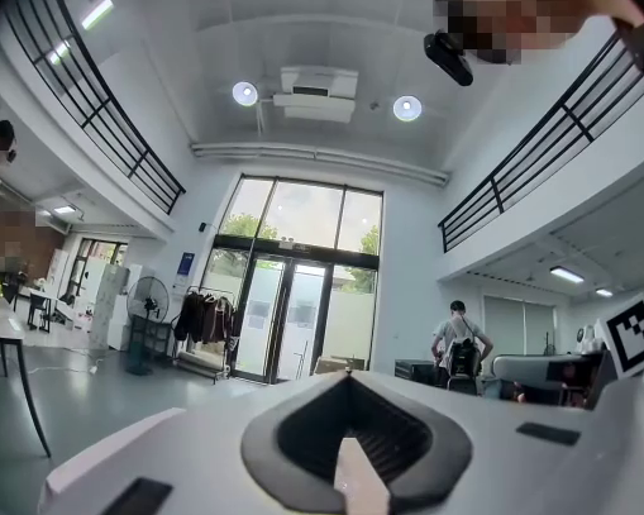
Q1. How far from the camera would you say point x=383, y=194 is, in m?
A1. Close to 4.179 meters.

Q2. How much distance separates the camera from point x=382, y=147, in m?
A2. Around 4.366 meters.

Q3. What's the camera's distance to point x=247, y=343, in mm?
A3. 3303 millimeters from the camera.

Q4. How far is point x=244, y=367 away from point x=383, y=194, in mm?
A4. Just about 4658 millimeters.

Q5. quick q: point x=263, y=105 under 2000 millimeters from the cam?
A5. No.

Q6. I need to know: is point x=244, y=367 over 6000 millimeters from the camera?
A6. No.

